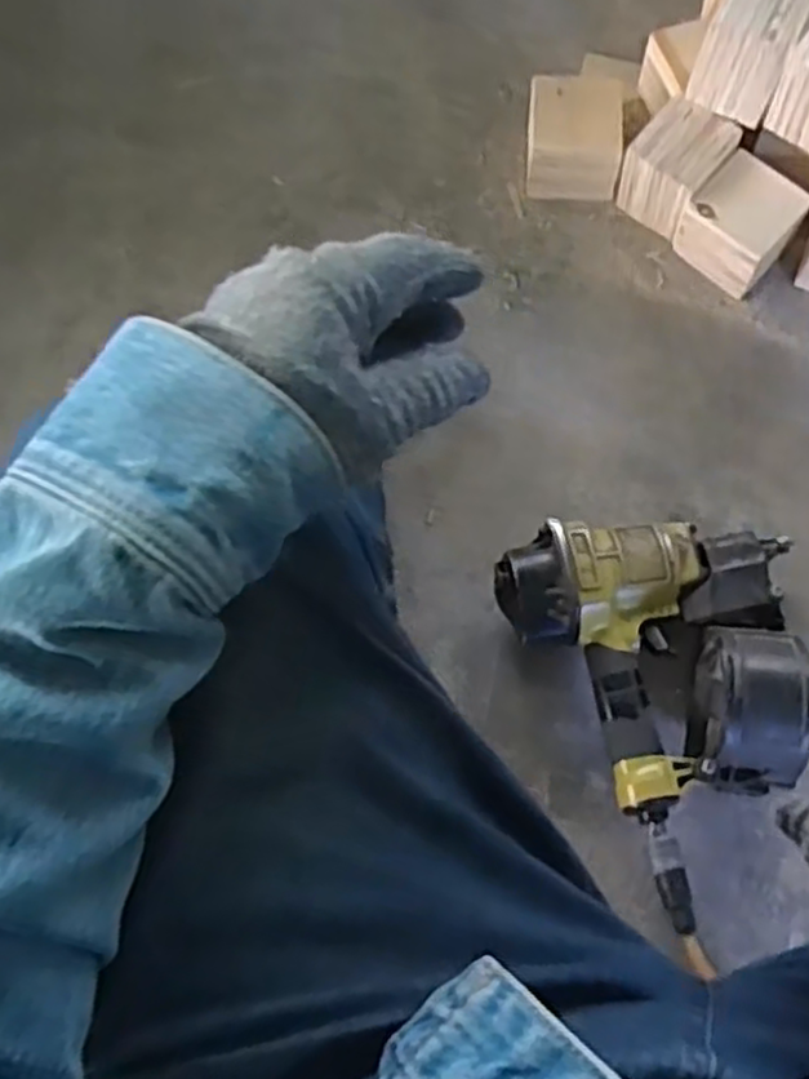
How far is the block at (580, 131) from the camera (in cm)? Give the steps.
Endpoints: (574, 75), (574, 201)
Physical span: about 13.5 cm
Span in the image = 201 - 75 = 126 px
Focal length: about 920 px
Depth = focal length * physical span / span in the image = 920 * 13.5 / 126 = 98.6 cm
